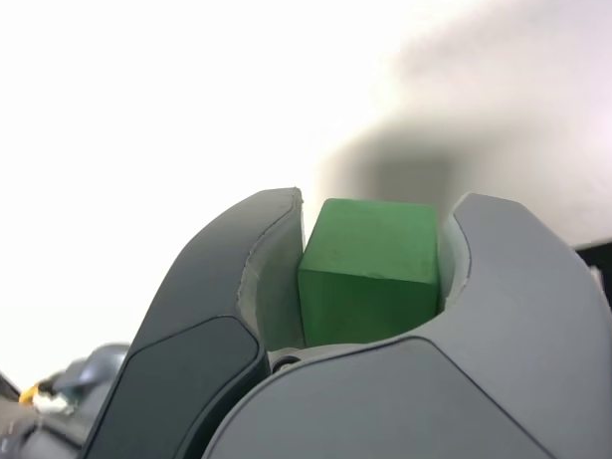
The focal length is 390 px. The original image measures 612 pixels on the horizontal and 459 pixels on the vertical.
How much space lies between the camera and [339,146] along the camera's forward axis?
0.740ft

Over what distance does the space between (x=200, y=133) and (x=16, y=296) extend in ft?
0.834

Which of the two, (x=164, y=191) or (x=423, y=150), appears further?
(x=164, y=191)

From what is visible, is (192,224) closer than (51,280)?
Yes

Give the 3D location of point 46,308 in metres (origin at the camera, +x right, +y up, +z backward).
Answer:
(-0.235, -0.071, -0.346)

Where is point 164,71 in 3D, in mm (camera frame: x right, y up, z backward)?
(-81, 91, -220)

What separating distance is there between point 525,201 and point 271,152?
151 mm

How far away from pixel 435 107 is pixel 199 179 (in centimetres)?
14.9

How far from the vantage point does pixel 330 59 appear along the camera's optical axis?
7.97 inches

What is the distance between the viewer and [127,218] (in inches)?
10.97

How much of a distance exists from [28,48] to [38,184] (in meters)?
0.095

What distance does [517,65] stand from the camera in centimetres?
18.9

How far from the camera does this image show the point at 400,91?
0.205 meters

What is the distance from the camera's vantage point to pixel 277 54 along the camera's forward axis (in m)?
0.205

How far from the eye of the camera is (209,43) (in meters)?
0.208

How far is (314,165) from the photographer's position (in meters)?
0.234

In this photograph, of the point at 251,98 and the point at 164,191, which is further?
the point at 164,191
